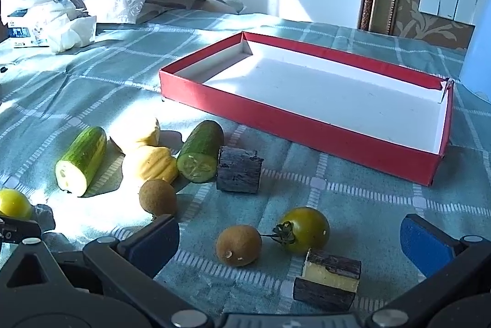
What displacement of the green tomato at 302,230, in camera-frame left/right, up/down and forward/back, would make it coincide with the red box at 376,114? No need to be exact.
right by 0.09 m, up by 0.09 m, forward by 0.18 m

In this gripper camera view, is the green tomato at 302,230 too wide to fit between fingers that open to 0.05 m?
no

Down or up in the picture: which way must the brown round fruit at 238,245 go to end up at the red box at 376,114?
up

With the camera as the reference point, is the red box at 376,114 farther or closer than the brown round fruit at 238,245?
farther

In the picture, would the red box at 376,114 be moved right or left to get to the brown round fruit at 238,245?
left

With fingers that open to 0.04 m, is the brown round fruit at 238,245 too wide for the gripper to close around it?
no

